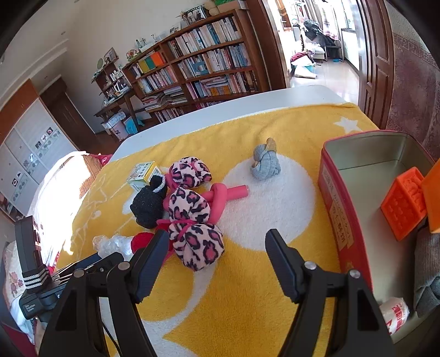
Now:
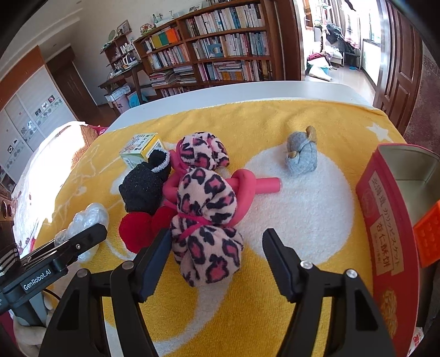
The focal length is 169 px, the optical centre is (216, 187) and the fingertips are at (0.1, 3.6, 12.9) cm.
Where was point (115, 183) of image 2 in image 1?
[125, 204]
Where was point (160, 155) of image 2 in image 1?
[157, 179]
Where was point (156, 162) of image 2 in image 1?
[155, 185]
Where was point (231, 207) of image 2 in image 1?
[206, 209]
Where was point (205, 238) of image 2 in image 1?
[196, 231]
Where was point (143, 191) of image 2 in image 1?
[148, 207]
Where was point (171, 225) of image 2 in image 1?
[169, 231]
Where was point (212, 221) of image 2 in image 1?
[197, 221]
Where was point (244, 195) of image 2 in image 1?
[217, 202]
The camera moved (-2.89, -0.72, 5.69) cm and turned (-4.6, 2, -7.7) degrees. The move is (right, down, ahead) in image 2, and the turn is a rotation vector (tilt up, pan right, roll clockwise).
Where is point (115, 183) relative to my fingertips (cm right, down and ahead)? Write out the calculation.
In image 1: (125, 204)
Lens distortion: too large to triangulate
Depth by eye ~ 24.6 cm
Right of the camera ~ -17.0 cm
Down from the camera ~ -0.7 cm
Offset = (right, down, depth) - fingertips = (-17.0, -0.7, 24.6) - (0.1, 3.6, 12.9) = (-17.1, -4.3, 11.7) cm
Between the fingers? no
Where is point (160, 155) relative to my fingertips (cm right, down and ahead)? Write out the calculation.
In image 1: (157, 179)
Lens distortion: small
Corrected for the turn = (157, 179) rotated by (4.6, -2, 7.7) degrees = (152, 157)
Disparity in x = 152 - 160 = -8 px, too small to triangulate
Depth by eye ~ 18.1 cm
Right of the camera ~ -6.4 cm
Down from the camera ~ -3.6 cm
Offset = (right, down, depth) - fingertips = (-6.4, -3.6, 18.1) - (0.1, 3.6, 12.9) = (-6.5, -7.2, 5.2) cm
Between the fingers? no
